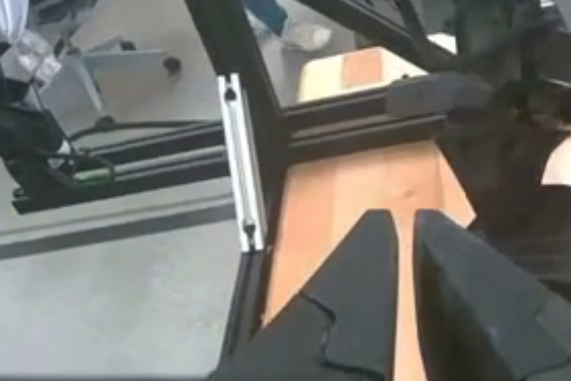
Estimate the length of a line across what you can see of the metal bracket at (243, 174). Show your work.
Actual size ≈ 15.0 cm
Edges: (230, 76), (255, 253)
Apparent size = √((255 - 230)² + (253 - 76)²) = 179 px
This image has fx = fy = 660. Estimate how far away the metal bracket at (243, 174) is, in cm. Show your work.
Distance = focal length · actual size / apparent size = 660 · 15.0 / 179 = 55.3 cm
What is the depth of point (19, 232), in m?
2.102
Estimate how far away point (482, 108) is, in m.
0.394
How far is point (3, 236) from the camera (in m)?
2.104
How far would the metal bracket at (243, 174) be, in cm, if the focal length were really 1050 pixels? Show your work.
Distance = focal length · actual size / apparent size = 1050 · 15.0 / 179 = 88.0 cm
